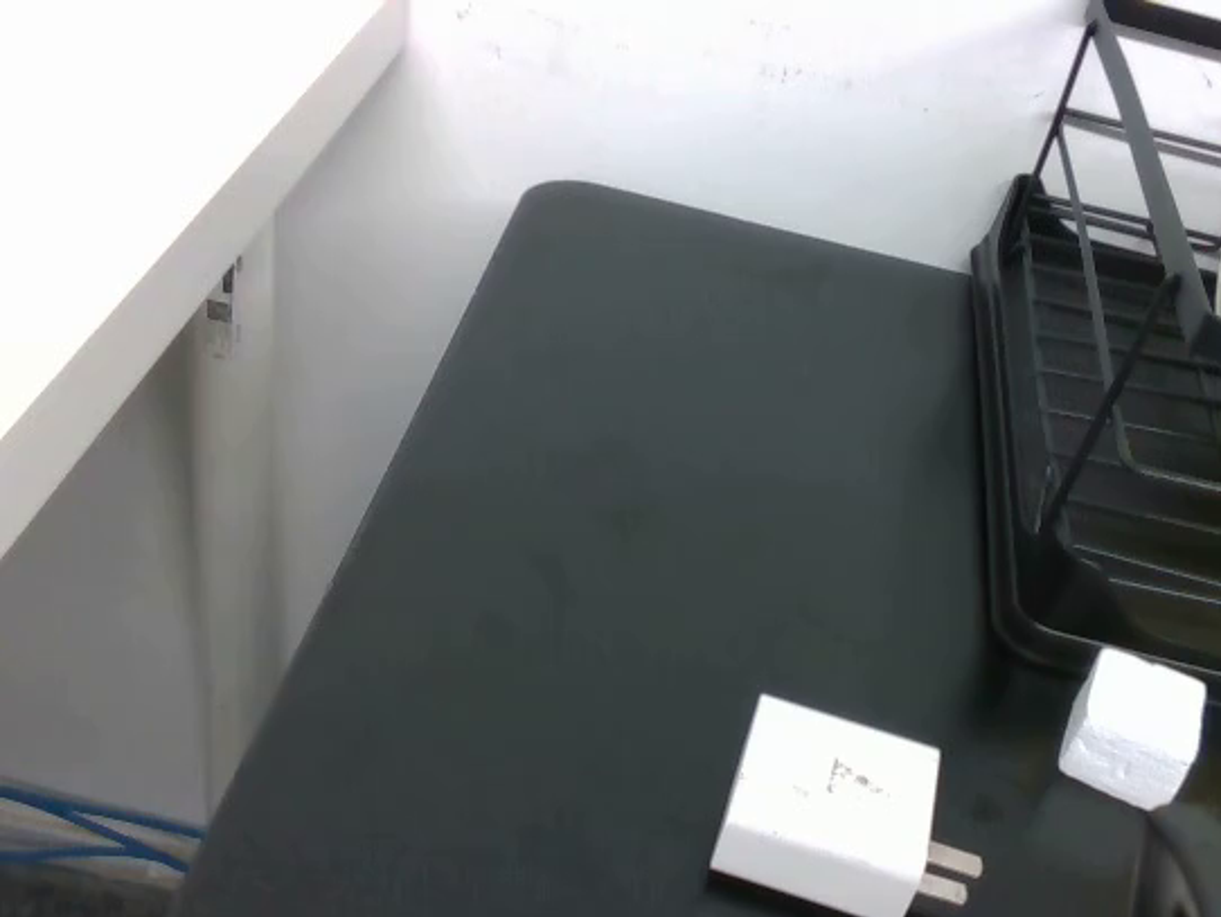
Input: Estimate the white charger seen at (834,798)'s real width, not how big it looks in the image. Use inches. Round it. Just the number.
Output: 2
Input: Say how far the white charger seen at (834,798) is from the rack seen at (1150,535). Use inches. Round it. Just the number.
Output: 9
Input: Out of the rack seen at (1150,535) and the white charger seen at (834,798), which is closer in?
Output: white charger
